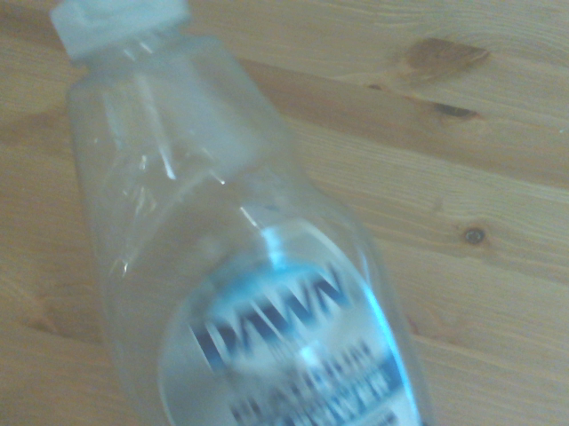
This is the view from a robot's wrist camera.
| the point at column 472, row 65 camera depth | 0.333 m |
| the point at column 362, row 160–the point at column 409, row 311 distance | 0.091 m |
| 3D dist the point at column 454, row 334 to the point at column 19, row 277 | 0.231 m |
| the point at column 362, row 160 distance from lens | 0.313 m |
| measured depth of the point at column 409, row 311 | 0.284 m |
